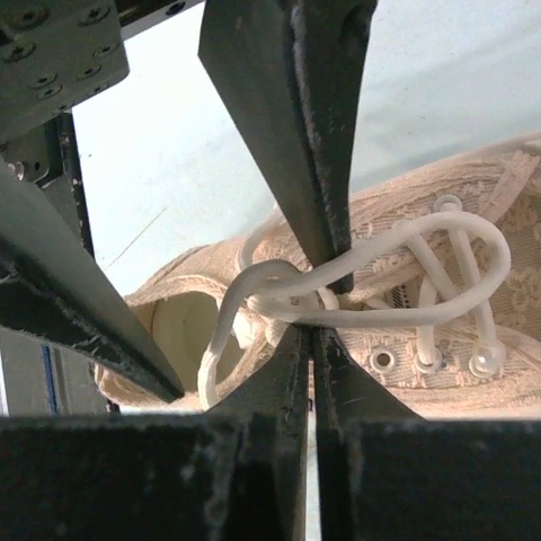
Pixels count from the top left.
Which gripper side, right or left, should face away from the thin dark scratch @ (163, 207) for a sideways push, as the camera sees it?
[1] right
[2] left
[1] right

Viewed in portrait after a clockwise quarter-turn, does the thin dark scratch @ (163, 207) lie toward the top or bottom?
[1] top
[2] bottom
[1] top

